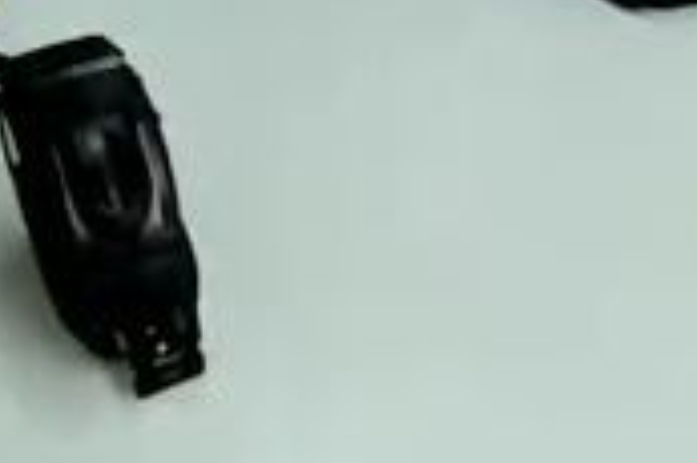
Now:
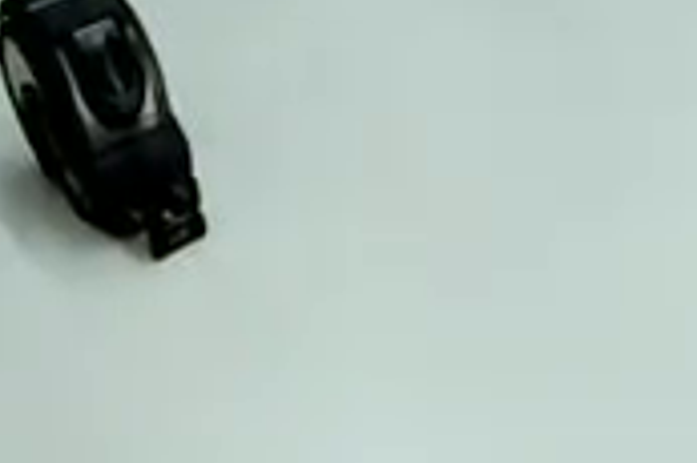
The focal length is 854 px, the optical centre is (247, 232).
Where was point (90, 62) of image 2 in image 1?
[86, 171]
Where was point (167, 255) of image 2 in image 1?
[154, 393]
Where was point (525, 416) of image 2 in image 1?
out of view
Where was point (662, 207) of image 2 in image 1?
out of view
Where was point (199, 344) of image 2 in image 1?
out of view
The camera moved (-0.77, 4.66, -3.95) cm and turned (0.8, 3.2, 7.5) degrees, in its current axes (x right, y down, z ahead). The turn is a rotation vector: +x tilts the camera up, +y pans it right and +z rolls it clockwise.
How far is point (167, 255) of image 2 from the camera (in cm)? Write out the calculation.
Match in image 1: (154, 393)
Lens distortion: small
Corrected for the turn = (154, 393) rotated by (-0.8, -3.2, -7.5) degrees = (128, 421)
Disparity in y = 421 - 255 = 166 px
Pixels from centre = 421 - 232 = 189 px
Depth = (focal length · move down - pixels from centre · move ahead) / disparity = (854 · 4.66 - 189 · (-3.95)) / 166 = (3979.64 - (-746.55)) / 166 = 4726.19 / 166 = 28.5 cm
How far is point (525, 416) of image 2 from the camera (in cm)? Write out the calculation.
Match in image 1: out of view, so can't triangulate
Depth ≈ 21.5 cm
